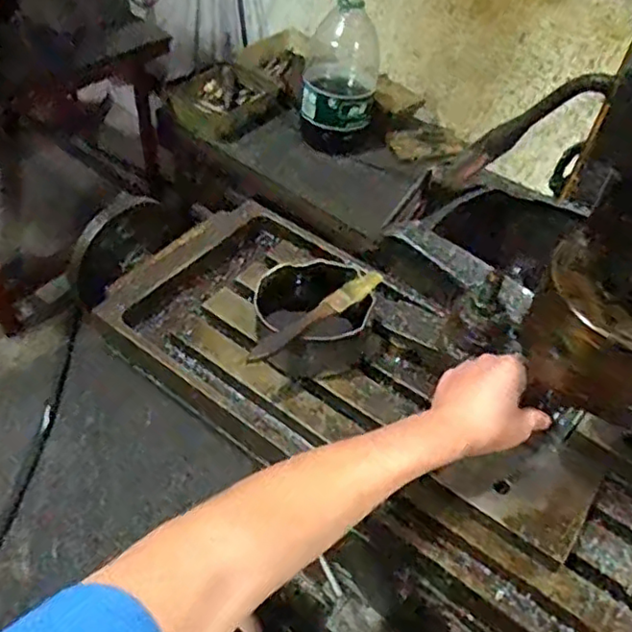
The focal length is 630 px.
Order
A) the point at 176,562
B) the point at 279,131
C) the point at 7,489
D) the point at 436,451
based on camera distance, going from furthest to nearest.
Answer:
the point at 279,131
the point at 7,489
the point at 436,451
the point at 176,562

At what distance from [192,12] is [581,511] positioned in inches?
81.69

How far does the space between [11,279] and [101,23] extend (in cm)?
67.6

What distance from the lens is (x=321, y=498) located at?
0.376 metres

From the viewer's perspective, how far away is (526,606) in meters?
0.480

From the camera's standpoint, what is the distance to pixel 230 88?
1629 mm

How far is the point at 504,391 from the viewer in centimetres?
47.1

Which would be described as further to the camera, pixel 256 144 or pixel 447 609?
pixel 256 144

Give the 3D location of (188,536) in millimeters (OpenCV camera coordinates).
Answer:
(-66, 114, 325)

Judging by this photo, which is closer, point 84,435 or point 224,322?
point 224,322

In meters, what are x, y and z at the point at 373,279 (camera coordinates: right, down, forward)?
(0.053, -0.034, 0.588)

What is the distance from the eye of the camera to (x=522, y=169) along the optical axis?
1.785 metres

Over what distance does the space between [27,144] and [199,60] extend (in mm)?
653

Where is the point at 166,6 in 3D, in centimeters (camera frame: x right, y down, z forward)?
(-48.9, -101.3, 205.8)

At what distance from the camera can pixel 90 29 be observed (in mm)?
1469

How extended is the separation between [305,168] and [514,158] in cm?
60.7

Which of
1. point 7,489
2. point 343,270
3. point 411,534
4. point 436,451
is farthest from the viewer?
point 7,489

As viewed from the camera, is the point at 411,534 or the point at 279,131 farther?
the point at 279,131

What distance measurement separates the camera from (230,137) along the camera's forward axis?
164.2cm

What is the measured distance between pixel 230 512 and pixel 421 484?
21.8 cm

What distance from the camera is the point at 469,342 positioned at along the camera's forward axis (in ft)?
1.754

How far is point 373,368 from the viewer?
0.599m

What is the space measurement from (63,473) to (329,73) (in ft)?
3.821
